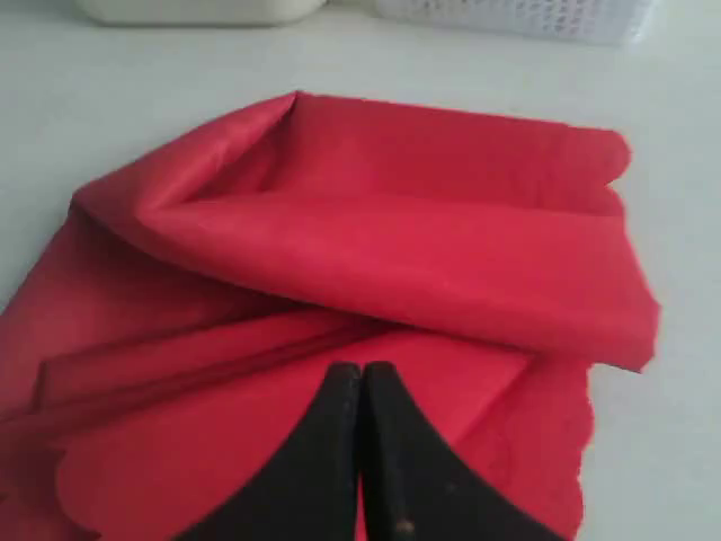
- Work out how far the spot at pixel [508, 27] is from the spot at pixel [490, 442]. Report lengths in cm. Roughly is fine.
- 30 centimetres
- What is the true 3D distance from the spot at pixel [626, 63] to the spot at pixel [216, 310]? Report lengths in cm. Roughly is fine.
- 32 centimetres
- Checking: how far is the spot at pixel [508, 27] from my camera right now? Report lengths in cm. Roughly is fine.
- 40 centimetres
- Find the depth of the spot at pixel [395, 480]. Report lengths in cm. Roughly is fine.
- 7 centimetres
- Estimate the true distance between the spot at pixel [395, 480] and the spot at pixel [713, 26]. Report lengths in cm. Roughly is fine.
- 44 centimetres
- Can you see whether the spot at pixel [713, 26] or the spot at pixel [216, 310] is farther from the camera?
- The spot at pixel [713, 26]
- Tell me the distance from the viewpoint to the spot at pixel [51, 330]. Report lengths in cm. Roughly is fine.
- 28 centimetres
